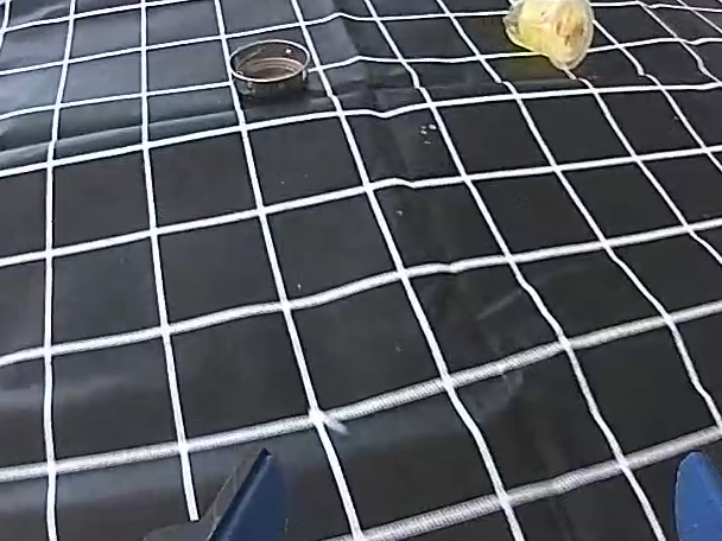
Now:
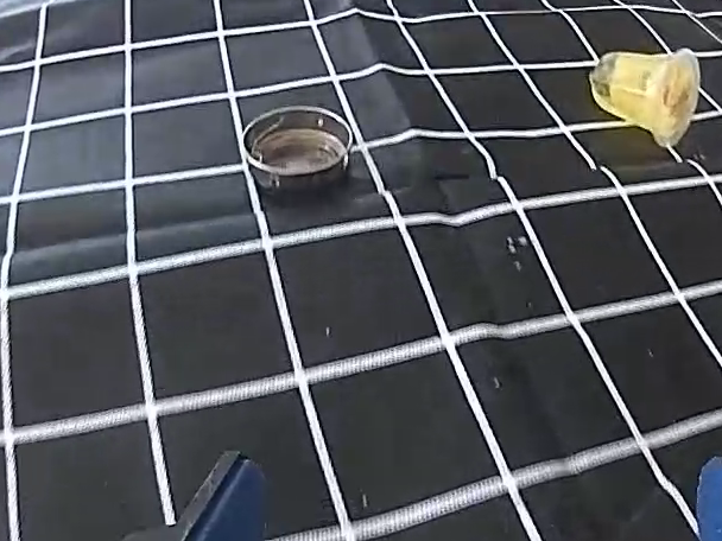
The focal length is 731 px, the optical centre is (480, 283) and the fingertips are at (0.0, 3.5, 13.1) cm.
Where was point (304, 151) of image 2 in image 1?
[274, 68]
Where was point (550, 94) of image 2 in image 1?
[472, 33]
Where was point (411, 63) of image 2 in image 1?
[363, 12]
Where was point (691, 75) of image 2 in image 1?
[584, 15]
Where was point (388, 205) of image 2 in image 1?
[334, 104]
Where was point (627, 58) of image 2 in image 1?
[532, 3]
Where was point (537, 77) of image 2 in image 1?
[463, 22]
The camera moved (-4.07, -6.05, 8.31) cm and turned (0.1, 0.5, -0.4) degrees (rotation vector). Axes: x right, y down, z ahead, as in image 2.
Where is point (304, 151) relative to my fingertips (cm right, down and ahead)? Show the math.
In image 1: (274, 68)
Lens distortion: too large to triangulate
Estimated depth ≈ 28.0 cm
Right of the camera ≈ -7.0 cm
Down from the camera ≈ -5.2 cm
Offset = (right, down, depth) − fingertips = (-7.0, -5.2, 28.0) − (0.0, 3.5, 13.1) = (-7.0, -8.7, 14.9) cm
Between the fingers? no
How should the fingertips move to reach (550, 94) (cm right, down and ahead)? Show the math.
In image 1: (472, 33)
Lens distortion: small
With the camera's turn undone = (472, 33) rotated by (-0.1, -0.5, 0.4) degrees = (467, 34)
Disparity in x = 467 − 550 = -83 px
Pixels from centre = 467 − 480 = -13 px
Depth = (focal length × move right − pixels from centre × move ahead) ÷ disparity = (731 × (-4.07) − (-13) × 8.31) ÷ (-83) = (-2975.17 − (-108.03)) ÷ (-83) = -2867.14 ÷ (-83) = 34.5 cm
Right of the camera ≈ 3.4 cm
Down from the camera ≈ -9.2 cm
Offset = (right, down, depth) − fingertips = (3.4, -9.2, 34.5) − (0.0, 3.5, 13.1) = (3.4, -12.7, 21.4) cm
Between the fingers? no
